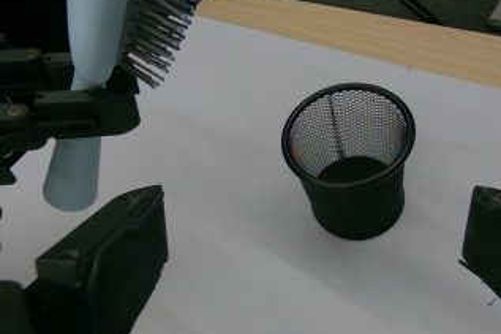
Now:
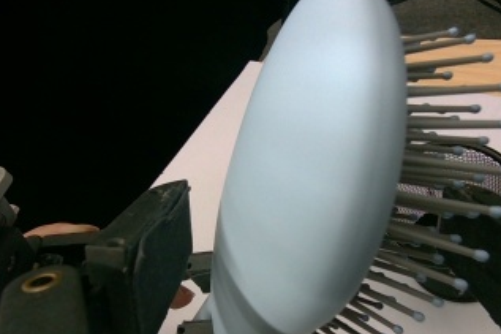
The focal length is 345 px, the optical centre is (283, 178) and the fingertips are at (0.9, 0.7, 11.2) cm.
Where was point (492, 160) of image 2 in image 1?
[395, 108]
